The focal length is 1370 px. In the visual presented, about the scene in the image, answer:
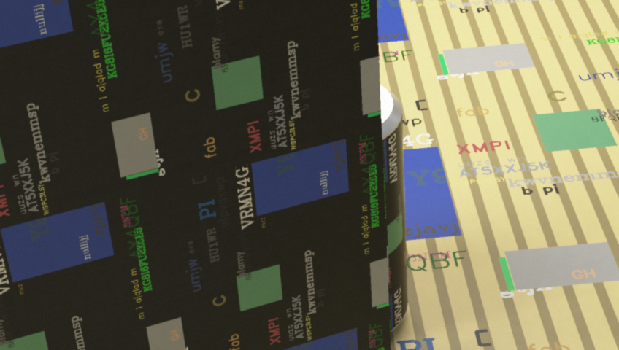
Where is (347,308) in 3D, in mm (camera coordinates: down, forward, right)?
(56, 575, 16)

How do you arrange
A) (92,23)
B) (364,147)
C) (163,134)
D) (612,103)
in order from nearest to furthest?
(92,23), (163,134), (364,147), (612,103)

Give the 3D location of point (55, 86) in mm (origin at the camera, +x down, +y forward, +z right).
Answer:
(-31, 472, -87)

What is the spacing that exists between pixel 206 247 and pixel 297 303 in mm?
53

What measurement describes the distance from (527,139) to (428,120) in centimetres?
6.3

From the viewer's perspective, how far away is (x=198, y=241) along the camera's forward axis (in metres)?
0.529

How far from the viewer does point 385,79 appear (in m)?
0.886

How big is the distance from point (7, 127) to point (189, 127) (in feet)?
0.217

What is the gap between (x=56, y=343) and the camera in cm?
53.0

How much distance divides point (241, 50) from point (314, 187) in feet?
0.233

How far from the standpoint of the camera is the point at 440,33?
0.931 metres

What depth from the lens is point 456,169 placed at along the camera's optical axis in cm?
79.6

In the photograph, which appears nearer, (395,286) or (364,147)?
(364,147)

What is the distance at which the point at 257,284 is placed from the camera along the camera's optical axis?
21.68 inches

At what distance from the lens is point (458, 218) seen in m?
0.757

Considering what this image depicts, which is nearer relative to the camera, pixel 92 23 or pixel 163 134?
pixel 92 23

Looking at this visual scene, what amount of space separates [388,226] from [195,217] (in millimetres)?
143

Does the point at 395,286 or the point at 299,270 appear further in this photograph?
the point at 395,286

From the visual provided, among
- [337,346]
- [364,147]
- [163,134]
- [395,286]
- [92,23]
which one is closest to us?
[92,23]

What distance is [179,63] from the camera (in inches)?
19.11

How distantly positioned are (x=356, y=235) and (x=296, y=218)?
30 millimetres

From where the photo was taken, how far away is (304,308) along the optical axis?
56.7cm

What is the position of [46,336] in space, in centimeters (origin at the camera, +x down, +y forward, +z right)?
(6.2, 52.6, -10.1)
